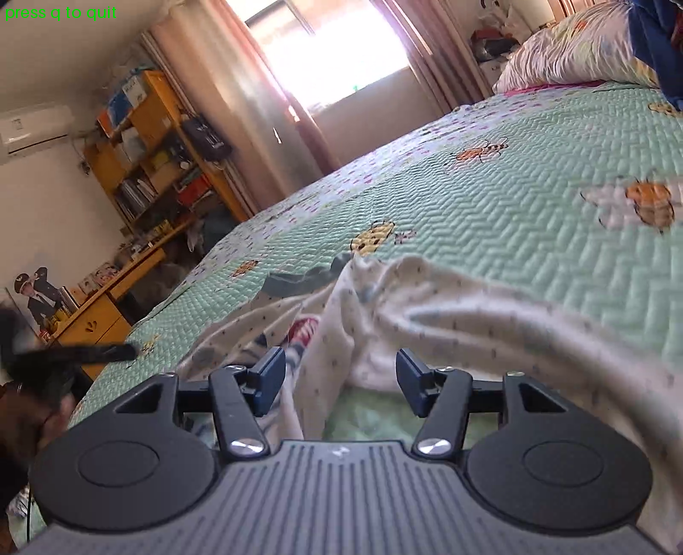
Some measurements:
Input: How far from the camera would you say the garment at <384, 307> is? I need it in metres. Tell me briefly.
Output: Depth: 0.27 m.
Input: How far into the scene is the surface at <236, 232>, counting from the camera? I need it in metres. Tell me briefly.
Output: Somewhere near 1.46 m.
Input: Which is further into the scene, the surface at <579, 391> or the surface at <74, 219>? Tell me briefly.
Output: The surface at <74, 219> is the farther one.
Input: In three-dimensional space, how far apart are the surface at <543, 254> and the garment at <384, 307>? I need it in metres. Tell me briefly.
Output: They're about 0.15 m apart.
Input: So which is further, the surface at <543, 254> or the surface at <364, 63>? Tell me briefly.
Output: That would be the surface at <364, 63>.
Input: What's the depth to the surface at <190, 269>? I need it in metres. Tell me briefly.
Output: About 2.24 m from the camera.
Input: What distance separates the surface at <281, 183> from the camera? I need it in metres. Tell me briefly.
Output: Its depth is about 2.21 m.
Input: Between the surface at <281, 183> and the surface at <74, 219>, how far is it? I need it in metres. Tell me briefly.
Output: The distance is about 1.68 m.
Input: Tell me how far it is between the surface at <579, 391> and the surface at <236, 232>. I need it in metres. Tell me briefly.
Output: Close to 1.50 m.
